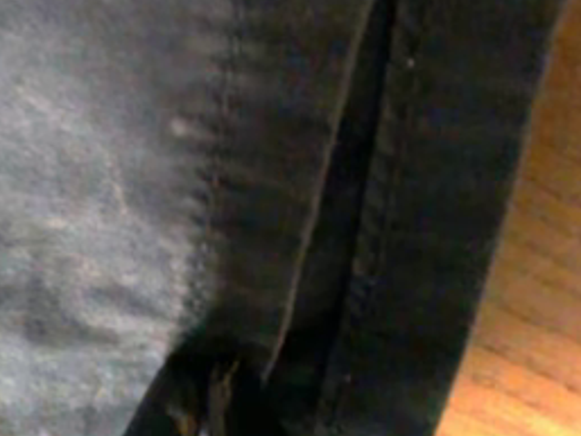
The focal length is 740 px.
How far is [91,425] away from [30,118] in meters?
0.046

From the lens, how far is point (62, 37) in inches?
3.09

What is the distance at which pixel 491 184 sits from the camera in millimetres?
82

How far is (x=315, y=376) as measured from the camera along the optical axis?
0.097 metres

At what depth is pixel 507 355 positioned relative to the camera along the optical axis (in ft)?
0.306

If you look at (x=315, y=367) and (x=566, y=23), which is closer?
(x=566, y=23)

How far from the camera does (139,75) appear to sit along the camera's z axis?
80mm

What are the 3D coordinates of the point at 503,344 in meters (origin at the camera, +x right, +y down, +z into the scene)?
(0.025, 0.015, 0.093)

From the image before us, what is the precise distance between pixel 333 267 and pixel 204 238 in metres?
0.016

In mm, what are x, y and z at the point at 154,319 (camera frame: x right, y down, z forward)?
(-18, 13, 94)

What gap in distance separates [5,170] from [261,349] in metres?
0.039

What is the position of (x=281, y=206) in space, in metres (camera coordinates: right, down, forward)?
(-0.001, -0.001, 0.086)

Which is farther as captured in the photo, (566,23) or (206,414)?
(206,414)

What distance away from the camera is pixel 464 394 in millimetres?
97

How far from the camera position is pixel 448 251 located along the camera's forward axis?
86 mm

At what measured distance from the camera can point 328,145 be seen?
3.26 inches

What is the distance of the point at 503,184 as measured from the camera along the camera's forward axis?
3.20 inches

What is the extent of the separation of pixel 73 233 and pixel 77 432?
33mm
